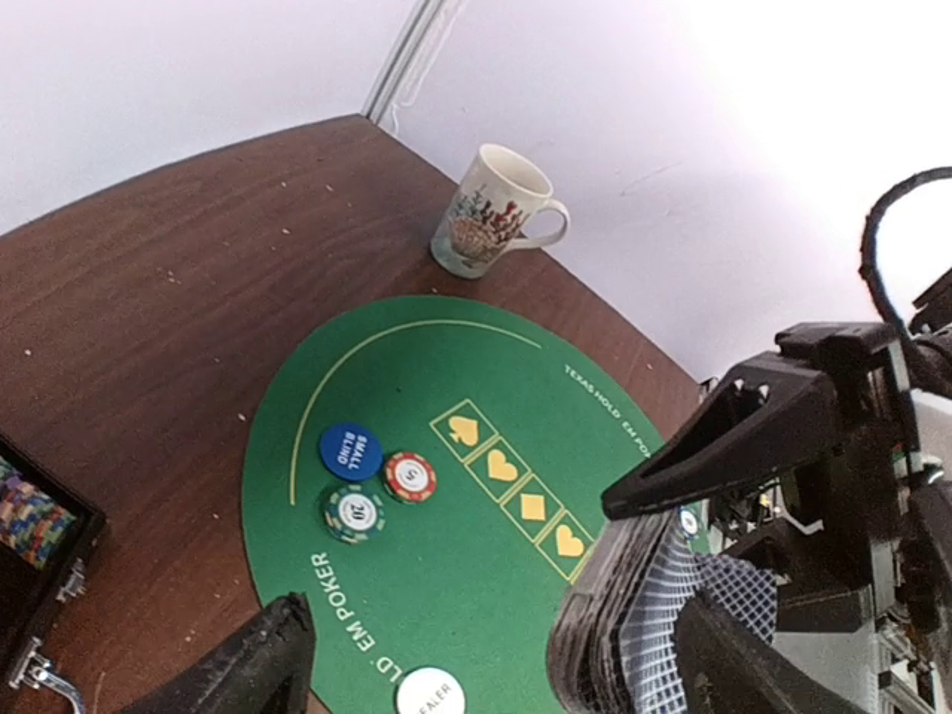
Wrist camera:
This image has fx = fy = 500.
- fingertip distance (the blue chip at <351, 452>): 0.286 m
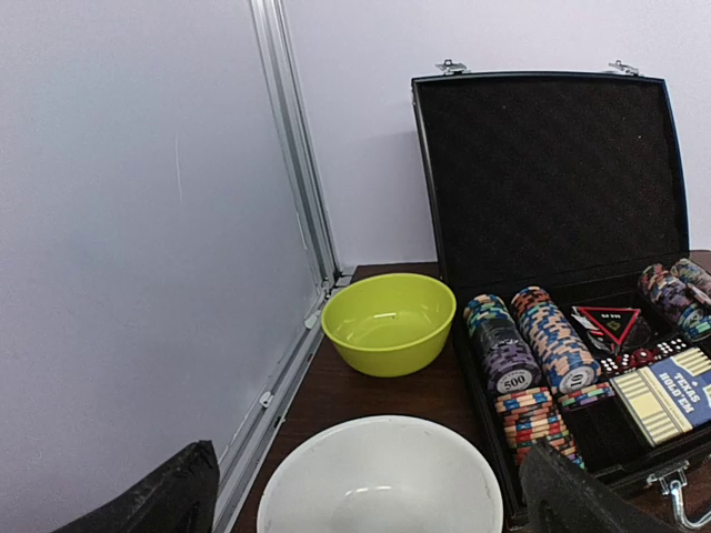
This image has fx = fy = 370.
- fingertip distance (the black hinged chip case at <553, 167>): 0.324 m
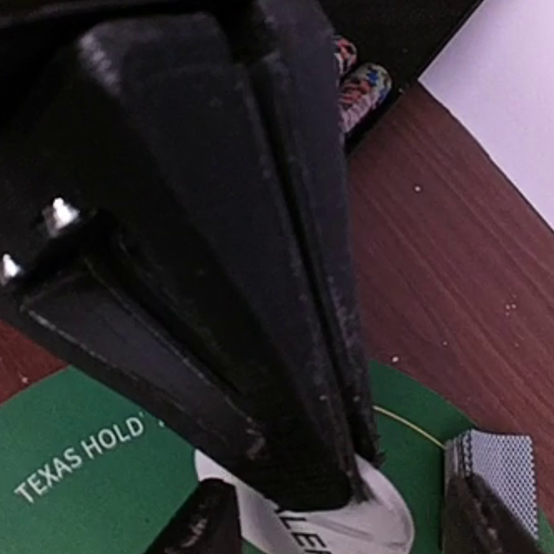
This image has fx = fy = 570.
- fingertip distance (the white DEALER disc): 0.009 m
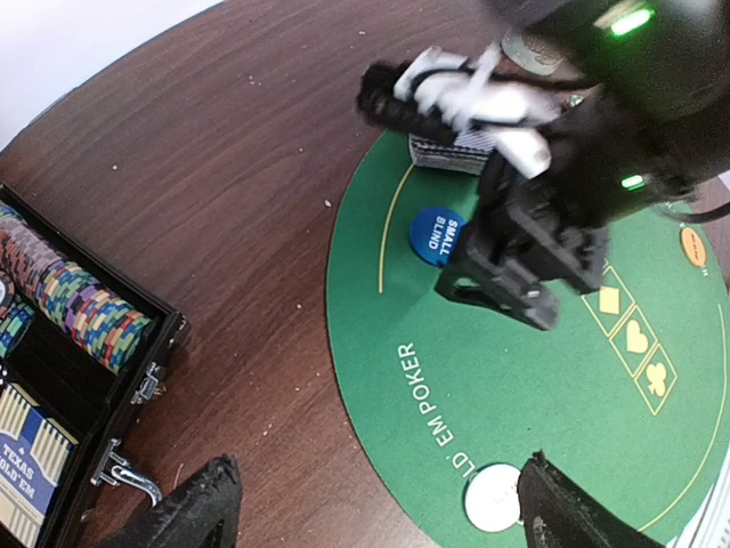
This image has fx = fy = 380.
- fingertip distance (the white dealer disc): 0.173 m
